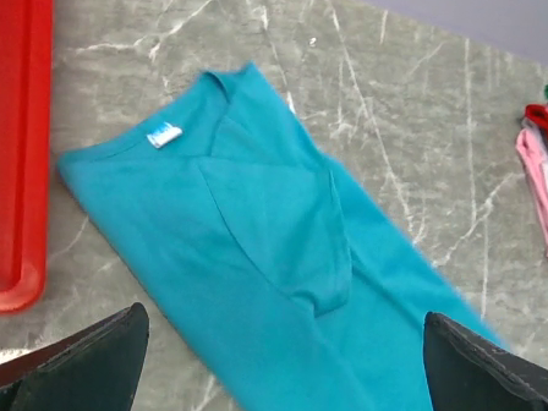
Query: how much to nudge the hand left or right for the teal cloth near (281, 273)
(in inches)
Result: 0.6 in left
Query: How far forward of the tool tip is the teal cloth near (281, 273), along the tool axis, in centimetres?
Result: 18.5 cm
